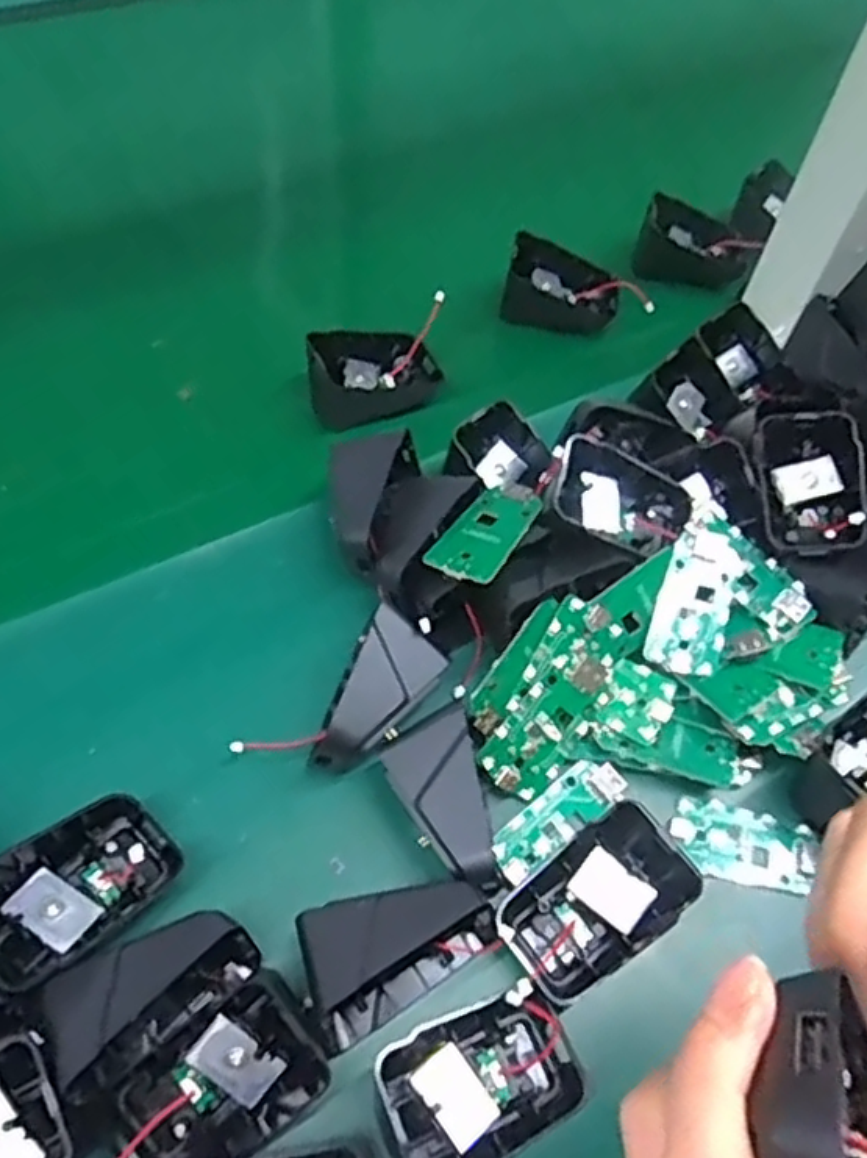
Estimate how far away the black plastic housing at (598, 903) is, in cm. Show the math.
Opposite edges: (521, 966), (673, 844)
True span ~ 7.3 cm
Span in the image = sqrt((673 - 521)**2 + (966 - 844)**2) = 195 px
Focal length ~ 900 px
Depth = focal length * true span / span in the image = 900 * 7.3 / 195 = 33.7 cm
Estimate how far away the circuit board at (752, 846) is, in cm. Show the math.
Opposite edges: (667, 824), (816, 869)
True span ~ 6.5 cm
Span in the image = sqrt((816 - 667)**2 + (869 - 824)**2) = 156 px
Depth = focal length * true span / span in the image = 900 * 6.5 / 156 = 37.5 cm
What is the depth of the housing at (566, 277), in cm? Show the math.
Opposite edges: (506, 274), (618, 300)
True span ~ 6.8 cm
Span in the image = sqrt((618 - 506)**2 + (300 - 274)**2) = 115 px
Depth = focal length * true span / span in the image = 900 * 6.8 / 115 = 53.2 cm
